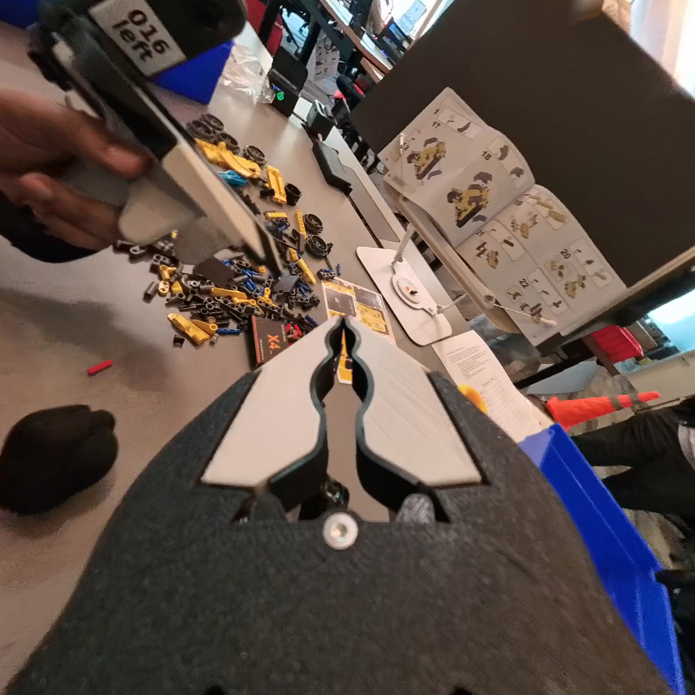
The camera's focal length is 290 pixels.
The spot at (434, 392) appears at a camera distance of 89 mm.
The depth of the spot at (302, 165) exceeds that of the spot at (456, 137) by 206 mm.
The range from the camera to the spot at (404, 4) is 3754 mm.
